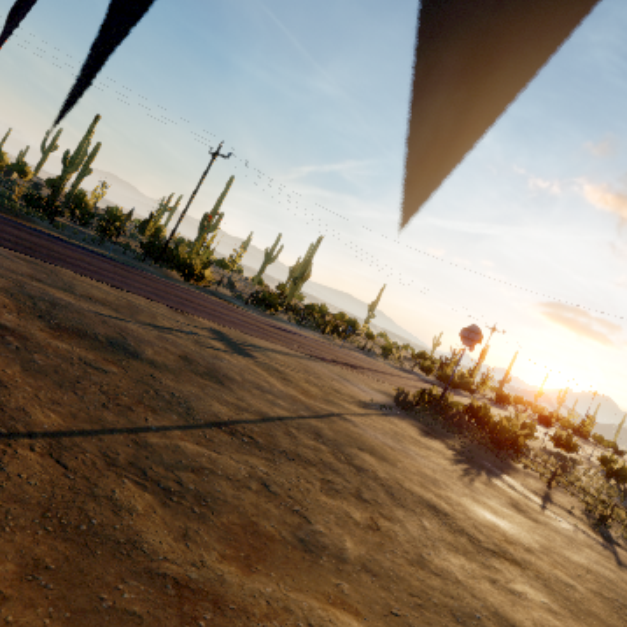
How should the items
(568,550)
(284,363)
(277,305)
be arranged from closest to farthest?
(568,550) → (284,363) → (277,305)

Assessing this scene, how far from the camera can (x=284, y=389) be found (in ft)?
53.8

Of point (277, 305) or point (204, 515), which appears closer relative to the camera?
point (204, 515)

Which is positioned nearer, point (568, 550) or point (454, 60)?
point (454, 60)

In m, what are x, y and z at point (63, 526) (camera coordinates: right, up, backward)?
(-2.36, -2.06, -6.09)

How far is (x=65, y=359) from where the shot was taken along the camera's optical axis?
10.9 m

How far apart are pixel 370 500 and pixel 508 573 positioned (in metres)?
2.82

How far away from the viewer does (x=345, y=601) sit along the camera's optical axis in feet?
22.5

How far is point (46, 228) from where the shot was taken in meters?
28.1

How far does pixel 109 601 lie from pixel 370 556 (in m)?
4.13

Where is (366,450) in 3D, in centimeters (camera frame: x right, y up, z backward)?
(141, -331, -1382)

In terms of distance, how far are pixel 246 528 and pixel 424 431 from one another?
14.1 metres

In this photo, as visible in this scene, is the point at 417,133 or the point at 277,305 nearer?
the point at 417,133

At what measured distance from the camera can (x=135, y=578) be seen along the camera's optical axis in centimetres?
573

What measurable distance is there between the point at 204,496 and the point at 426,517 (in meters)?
4.98

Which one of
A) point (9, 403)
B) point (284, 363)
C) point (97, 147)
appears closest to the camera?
point (9, 403)

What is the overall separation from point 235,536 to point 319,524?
1706 mm

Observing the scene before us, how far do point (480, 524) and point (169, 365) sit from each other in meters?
7.81

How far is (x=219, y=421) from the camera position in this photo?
11.3 m

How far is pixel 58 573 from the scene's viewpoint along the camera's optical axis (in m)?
5.39

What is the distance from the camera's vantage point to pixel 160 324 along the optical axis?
17.2 metres

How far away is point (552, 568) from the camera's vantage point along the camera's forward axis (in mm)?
11430

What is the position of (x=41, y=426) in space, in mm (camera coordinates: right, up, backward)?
(-3396, -1419, -7962)
